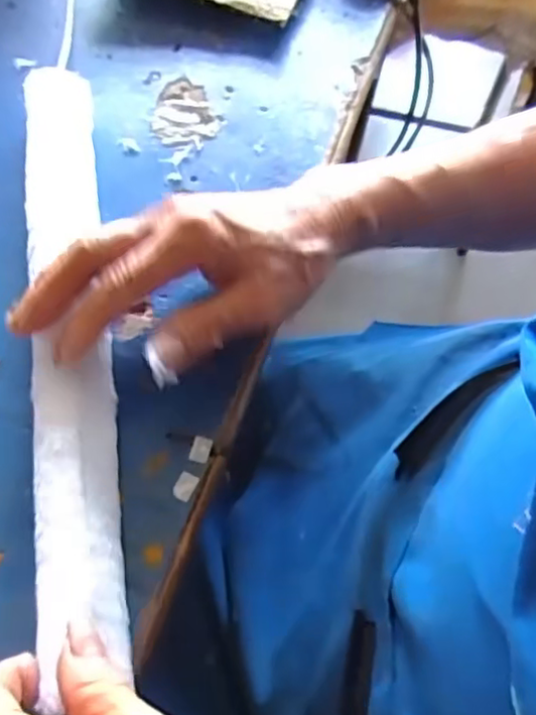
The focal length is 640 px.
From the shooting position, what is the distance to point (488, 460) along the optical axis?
25.9 cm

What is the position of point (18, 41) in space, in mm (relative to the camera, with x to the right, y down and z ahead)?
(-166, -205, 438)

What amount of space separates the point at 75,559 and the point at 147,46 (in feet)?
1.115

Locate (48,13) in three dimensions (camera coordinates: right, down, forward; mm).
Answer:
(-151, -231, 455)

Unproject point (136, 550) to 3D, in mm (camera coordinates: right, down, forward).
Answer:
(-56, 82, 262)

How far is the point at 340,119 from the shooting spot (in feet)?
1.367

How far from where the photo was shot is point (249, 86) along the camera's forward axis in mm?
423

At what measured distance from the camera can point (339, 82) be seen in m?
0.438

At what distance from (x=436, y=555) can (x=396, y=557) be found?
28mm

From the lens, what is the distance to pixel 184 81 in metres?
0.422

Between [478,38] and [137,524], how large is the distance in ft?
2.863

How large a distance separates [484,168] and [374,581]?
0.664 ft

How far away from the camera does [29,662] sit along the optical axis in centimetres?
21.5

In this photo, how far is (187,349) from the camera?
10.33 inches

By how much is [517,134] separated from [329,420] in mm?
202

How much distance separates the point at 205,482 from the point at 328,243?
120mm

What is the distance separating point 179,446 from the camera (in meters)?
0.286

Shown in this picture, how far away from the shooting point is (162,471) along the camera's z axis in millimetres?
279
